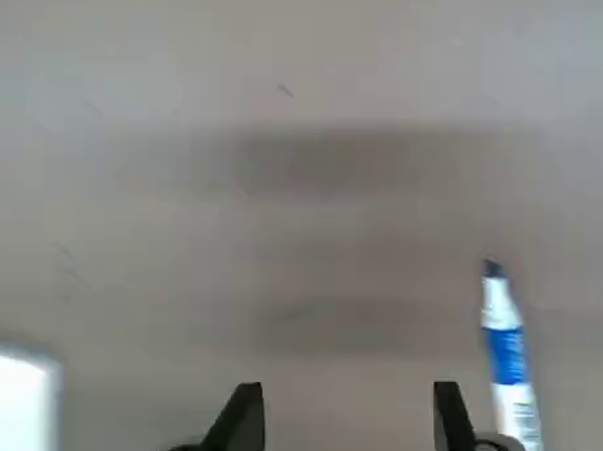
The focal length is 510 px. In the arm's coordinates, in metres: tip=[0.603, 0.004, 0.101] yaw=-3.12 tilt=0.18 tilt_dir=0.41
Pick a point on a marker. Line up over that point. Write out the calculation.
Marker: at (508, 357)
Where the gripper would land: (395, 296)
Gap right in the image ≈ 0.055 m
Gap up in the image ≈ -0.027 m
Image right, in the arm's axes = (cos(yaw), sin(yaw)) = (cos(-3.12), sin(-3.12)) = (-1.000, -0.022)
Image up, in the arm's axes = (-sin(yaw), cos(yaw)) = (0.022, -1.000)
Move = gap right × image right + gap up × image up = 0.055 × (-1.000, -0.022) + (-0.027) × (0.022, -1.000) = (-0.056, 0.026) m
Target = tip + move = (0.603, 0.004) + (-0.056, 0.026) = (0.547, 0.030) m
Distance to move = √((-0.056)² + 0.026²) = 0.062 m
Lined up already (within 0.02 m)? 0.062 ≥ 0.02, so no
